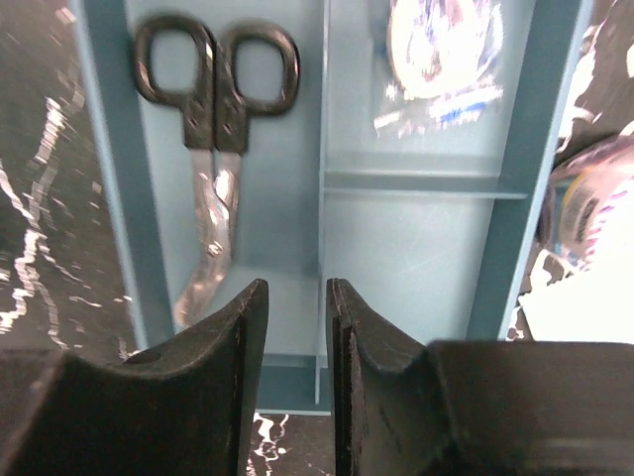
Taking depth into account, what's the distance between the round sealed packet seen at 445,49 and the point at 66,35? Approximately 13.9 centimeters
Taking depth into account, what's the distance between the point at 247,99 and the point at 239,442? Approximately 11.6 centimeters
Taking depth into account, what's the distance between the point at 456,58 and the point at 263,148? Approximately 7.9 centimeters
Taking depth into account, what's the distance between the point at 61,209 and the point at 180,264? Approximately 5.7 centimeters
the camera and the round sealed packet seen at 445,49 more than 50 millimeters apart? Yes
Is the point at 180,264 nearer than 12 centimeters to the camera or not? No
